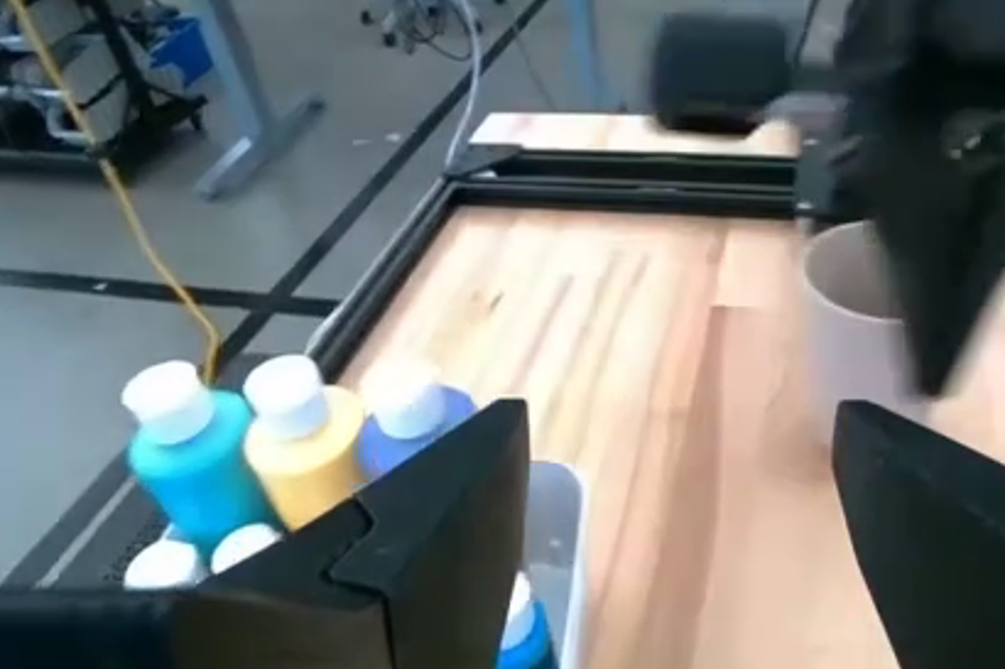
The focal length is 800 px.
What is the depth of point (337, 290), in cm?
206.6
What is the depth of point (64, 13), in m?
2.372
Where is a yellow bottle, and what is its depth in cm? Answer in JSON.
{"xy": [305, 430], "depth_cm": 31.1}
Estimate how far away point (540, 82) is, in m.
2.958
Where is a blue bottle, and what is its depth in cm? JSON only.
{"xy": [185, 447], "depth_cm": 31.6}
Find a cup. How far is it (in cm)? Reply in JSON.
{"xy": [861, 371], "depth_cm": 39.6}
